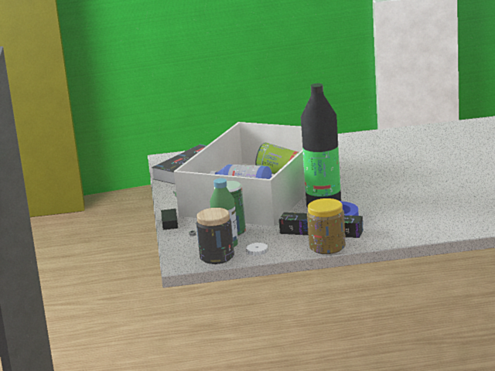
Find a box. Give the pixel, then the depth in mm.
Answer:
(169,219), 2910 mm

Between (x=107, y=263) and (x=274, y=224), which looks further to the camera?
(x=107, y=263)

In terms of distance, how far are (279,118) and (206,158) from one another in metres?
2.617

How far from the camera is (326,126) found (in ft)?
9.389

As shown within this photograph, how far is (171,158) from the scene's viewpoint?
3.275 m

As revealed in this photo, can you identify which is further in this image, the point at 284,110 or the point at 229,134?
the point at 284,110

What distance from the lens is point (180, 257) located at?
108.31 inches

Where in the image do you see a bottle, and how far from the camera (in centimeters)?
(320, 148), 287.9 centimeters

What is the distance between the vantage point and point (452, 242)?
8.921 feet

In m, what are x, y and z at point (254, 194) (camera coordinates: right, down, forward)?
(0.018, 0.021, 2.865)

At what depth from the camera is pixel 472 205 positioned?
290.3cm

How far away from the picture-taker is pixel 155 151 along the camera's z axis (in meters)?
5.581

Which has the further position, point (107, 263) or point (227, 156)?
point (107, 263)

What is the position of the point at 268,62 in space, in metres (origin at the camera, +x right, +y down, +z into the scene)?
(0.099, -0.575, 5.572)

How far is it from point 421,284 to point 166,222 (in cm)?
178.7

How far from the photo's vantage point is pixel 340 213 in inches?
105.81

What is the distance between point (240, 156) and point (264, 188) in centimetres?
44.5

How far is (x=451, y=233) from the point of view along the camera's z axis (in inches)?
108.71

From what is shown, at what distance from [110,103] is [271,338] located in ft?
5.676
